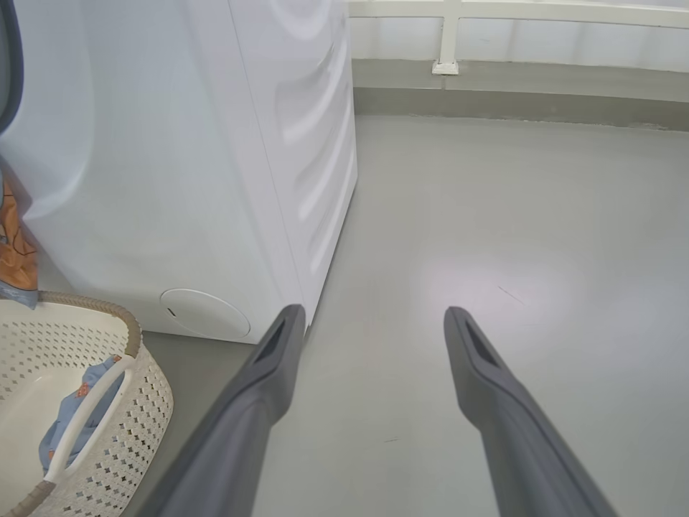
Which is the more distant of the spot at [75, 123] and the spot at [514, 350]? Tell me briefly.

Looks like the spot at [514, 350].

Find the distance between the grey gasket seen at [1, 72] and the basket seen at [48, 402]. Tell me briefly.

My estimate is 39.7 cm.

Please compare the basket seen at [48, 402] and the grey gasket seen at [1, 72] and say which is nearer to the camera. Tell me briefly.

The grey gasket sits closer.

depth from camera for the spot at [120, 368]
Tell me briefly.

Approximately 30.5 cm.

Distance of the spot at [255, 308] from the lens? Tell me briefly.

I'd say 38.4 cm.

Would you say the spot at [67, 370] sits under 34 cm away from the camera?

no

